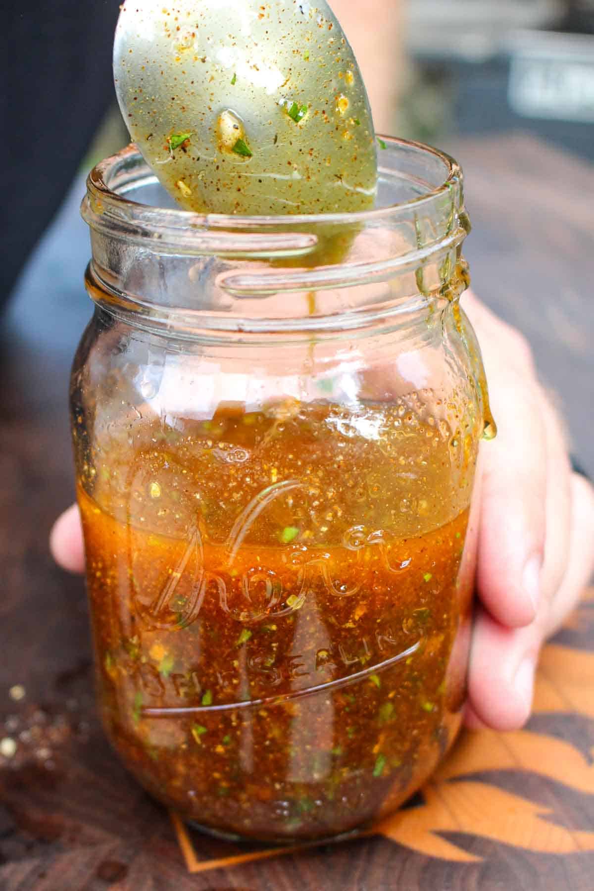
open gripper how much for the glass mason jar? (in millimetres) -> 76 mm
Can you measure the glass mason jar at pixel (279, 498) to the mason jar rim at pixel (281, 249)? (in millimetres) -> 47 mm
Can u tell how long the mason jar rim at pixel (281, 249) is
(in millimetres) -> 71 mm
